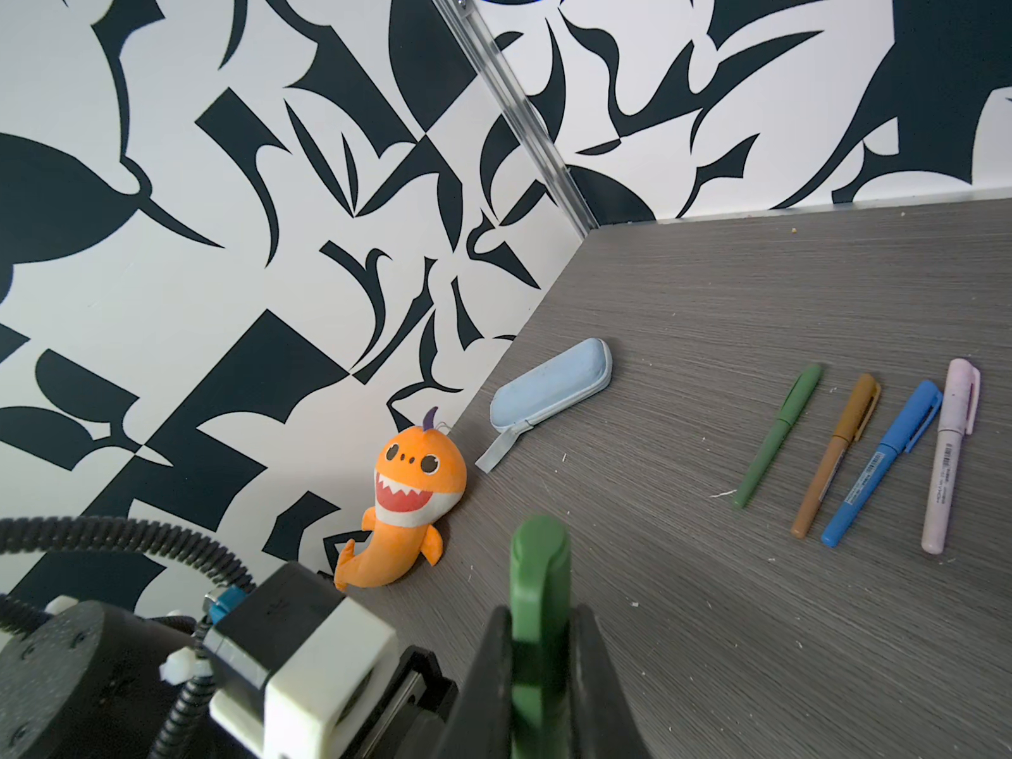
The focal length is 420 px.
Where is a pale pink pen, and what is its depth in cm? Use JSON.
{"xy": [948, 453], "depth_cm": 28.6}
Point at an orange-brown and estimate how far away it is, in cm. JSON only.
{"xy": [837, 453], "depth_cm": 32.8}
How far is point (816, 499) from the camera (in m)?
0.321
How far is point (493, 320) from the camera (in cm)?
76.6
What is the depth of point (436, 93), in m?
0.629
